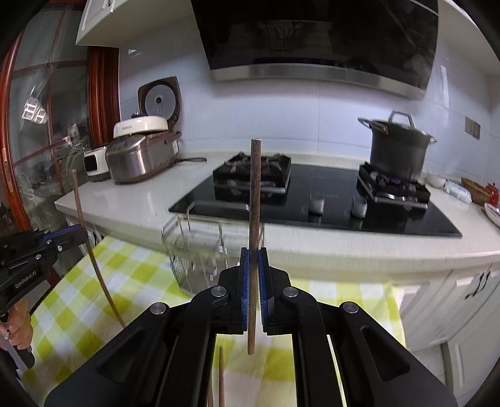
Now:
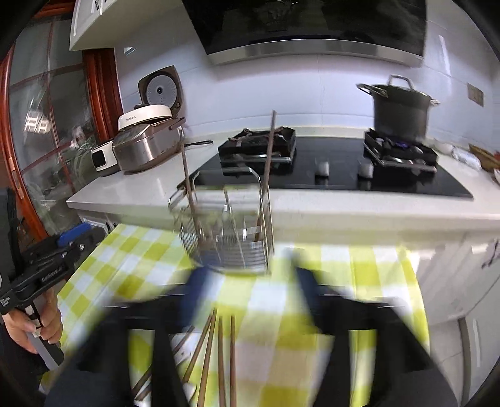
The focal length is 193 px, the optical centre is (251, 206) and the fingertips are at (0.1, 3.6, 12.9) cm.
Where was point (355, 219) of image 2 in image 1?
[345, 259]
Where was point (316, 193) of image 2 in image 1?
[308, 231]
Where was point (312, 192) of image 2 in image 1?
[304, 230]
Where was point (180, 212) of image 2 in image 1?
[174, 245]
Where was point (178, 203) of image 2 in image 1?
[171, 234]
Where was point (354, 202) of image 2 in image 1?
[344, 242]
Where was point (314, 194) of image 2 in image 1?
[307, 232]
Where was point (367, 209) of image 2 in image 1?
[356, 250]
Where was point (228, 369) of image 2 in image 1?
[217, 396]
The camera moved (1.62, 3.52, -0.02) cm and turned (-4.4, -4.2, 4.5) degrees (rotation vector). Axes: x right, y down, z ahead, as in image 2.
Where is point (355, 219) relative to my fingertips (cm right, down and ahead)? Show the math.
Same point in image 1: (345, 259)
Lens distortion: too large to triangulate
Depth ≈ 29.1 cm
Right of the camera ≈ 17.5 cm
Down from the camera ≈ 2.1 cm
From the fingertips = (right, down, depth) - fingertips = (17.5, 2.1, 29.1) - (0.1, 3.6, 12.9) = (17.4, -1.5, 16.2) cm
Between the fingers? no
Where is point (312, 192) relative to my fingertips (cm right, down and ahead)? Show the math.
Same point in image 1: (304, 230)
Lens distortion: small
Without the rotation = (304, 230) rotated by (4.4, 4.2, -4.5) degrees = (320, 211)
Shift in y = 211 - 192 = 19 px
Pixels from centre = 211 - 206 = 5 px
Depth = (focal length · move down - pixels from centre · move ahead) / shift = (193 · 3.52 - 5 · (-0.02)) / 19 = (679.36 - (-0.1)) / 19 = 679.46 / 19 = 35.8 cm
Right of the camera ≈ 11.6 cm
Down from the camera ≈ -2.7 cm
From the fingertips = (right, down, depth) - fingertips = (11.6, -2.7, 35.8) - (0.1, 3.6, 12.9) = (11.5, -6.3, 22.9) cm
Between the fingers? no
